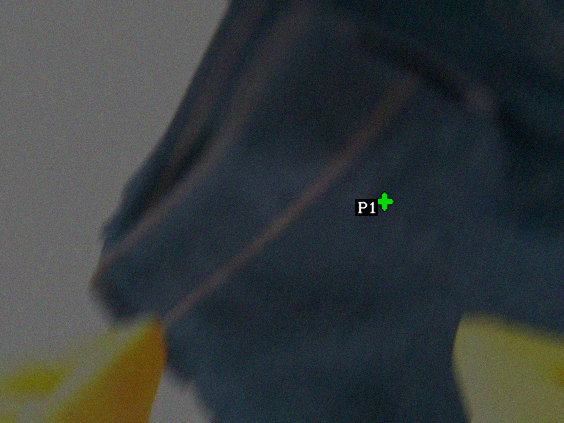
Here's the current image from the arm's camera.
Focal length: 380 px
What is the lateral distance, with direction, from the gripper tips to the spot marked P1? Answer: 3.3 centimeters to the right
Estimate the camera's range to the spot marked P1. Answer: 16.3 centimeters
